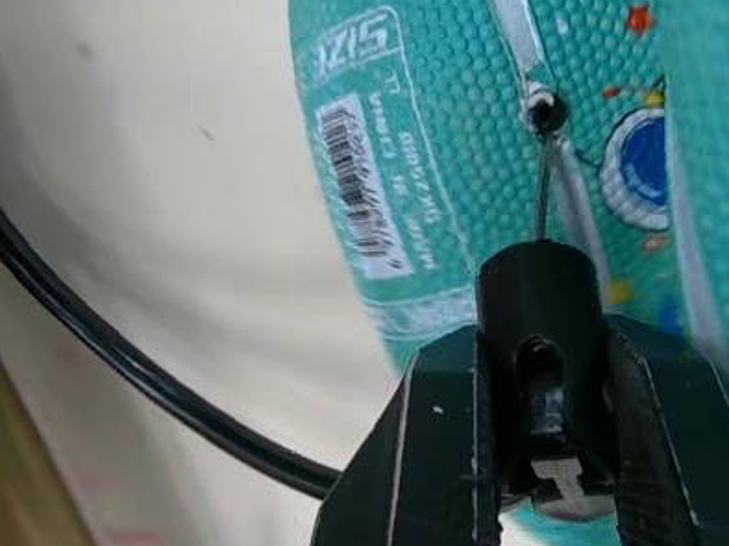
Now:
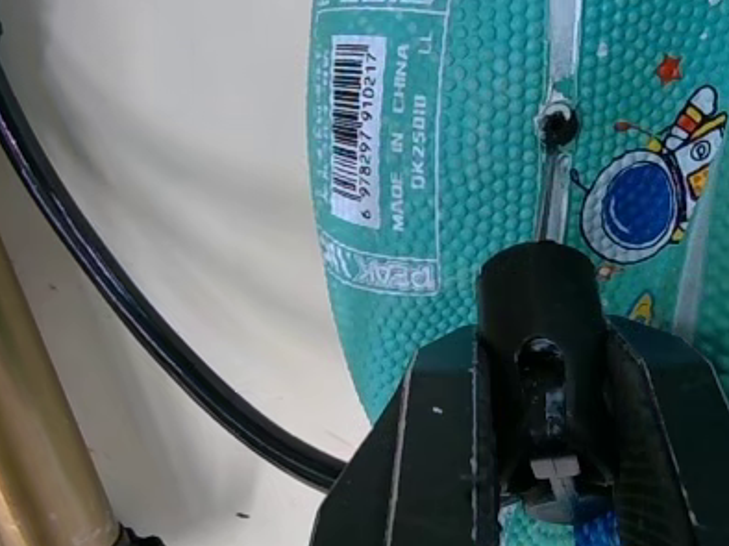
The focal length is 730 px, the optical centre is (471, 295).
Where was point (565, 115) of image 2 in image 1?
[548, 101]
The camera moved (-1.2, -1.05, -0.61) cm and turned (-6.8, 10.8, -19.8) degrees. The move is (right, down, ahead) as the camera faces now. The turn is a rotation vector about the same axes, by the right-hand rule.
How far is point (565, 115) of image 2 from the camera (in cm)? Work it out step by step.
In image 1: (548, 101)
Lens distortion: small
Corrected for the turn = (548, 101) rotated by (6.8, -10.8, 19.8) degrees = (491, 24)
Parallax in y = 24 − 115 = -91 px
Pixels from centre = 24 − 295 = -271 px
Depth = (focal length × move down − pixels from centre × move ahead) ÷ parallax = (730 × (-1.05) − (-271) × (-0.61)) ÷ (-91) = (-766.5 − 165.31) ÷ (-91) = -931.81 ÷ (-91) = 10.2 cm
